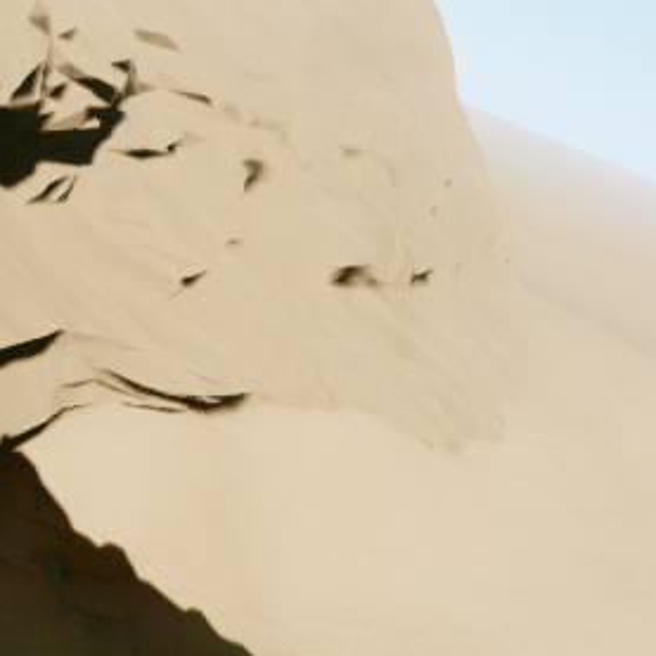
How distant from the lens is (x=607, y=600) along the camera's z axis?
90.8 ft

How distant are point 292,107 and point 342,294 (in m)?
7.09

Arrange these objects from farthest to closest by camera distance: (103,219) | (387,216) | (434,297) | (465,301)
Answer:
1. (465,301)
2. (434,297)
3. (387,216)
4. (103,219)

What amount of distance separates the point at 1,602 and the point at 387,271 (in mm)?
16532

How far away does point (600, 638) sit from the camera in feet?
85.5

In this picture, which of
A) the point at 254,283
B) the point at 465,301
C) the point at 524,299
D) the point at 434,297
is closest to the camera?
the point at 254,283

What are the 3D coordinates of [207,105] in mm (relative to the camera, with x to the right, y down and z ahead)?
(-3202, -5776, 20181)

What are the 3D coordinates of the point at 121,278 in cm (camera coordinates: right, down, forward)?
(-513, -119, 1869)

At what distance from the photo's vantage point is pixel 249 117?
2070 centimetres

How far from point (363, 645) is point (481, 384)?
14273mm

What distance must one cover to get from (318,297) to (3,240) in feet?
37.9

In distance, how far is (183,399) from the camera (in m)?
19.8

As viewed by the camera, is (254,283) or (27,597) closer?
(27,597)

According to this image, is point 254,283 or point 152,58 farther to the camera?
point 254,283

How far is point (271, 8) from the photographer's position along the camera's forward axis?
2176 centimetres

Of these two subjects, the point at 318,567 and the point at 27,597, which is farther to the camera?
the point at 318,567

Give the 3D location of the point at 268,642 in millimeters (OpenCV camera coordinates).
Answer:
(-1589, 8374, 19520)

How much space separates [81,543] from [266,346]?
25.8ft

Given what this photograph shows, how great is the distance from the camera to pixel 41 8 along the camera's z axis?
13517 millimetres

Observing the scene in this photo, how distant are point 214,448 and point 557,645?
44.9ft

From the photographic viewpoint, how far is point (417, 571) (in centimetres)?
2454

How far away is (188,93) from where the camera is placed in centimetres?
1983

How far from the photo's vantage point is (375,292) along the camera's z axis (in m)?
27.5
